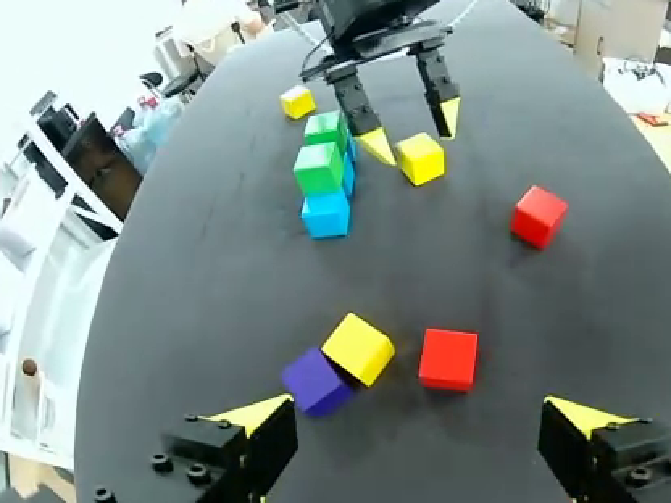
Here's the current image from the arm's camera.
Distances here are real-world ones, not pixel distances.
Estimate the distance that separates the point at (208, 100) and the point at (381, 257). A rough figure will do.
51 centimeters

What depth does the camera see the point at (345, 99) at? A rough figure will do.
26 centimeters

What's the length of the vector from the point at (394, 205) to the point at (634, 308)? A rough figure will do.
21 centimeters

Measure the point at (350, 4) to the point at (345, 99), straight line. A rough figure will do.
8 centimeters

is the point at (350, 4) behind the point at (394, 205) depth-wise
nope

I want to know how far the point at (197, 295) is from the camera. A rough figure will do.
30 centimeters

